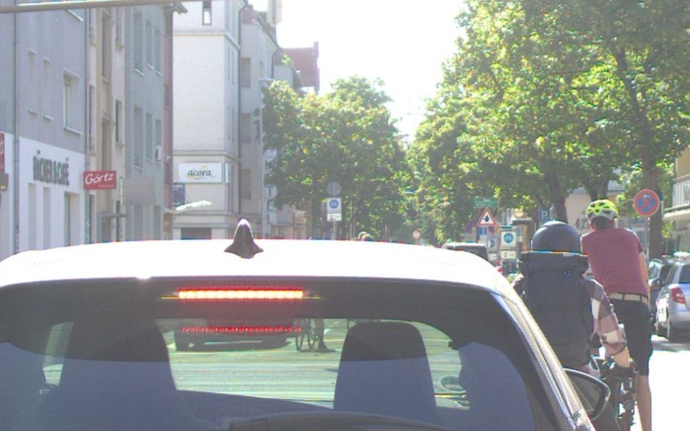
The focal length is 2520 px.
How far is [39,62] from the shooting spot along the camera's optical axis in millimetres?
52104

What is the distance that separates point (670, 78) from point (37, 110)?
1383 centimetres

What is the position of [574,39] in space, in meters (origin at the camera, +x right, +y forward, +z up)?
(4.99, 54.77, 3.81)

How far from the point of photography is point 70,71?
57.6 metres

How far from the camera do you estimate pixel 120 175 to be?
205 ft

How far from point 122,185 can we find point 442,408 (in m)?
58.2

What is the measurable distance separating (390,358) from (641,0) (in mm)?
48977

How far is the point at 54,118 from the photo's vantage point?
2141 inches

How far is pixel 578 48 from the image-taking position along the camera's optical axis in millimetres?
54293

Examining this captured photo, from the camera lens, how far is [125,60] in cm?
6704

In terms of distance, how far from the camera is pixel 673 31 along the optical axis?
172ft

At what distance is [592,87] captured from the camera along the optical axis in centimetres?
5759

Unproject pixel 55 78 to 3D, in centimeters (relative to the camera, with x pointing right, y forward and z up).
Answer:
(-633, 5537, 296)

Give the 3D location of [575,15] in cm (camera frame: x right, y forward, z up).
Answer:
(516, 5615, 444)

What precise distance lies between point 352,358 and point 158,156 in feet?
238

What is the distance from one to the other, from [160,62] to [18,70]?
2738 centimetres

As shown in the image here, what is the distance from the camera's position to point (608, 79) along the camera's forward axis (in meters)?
60.3
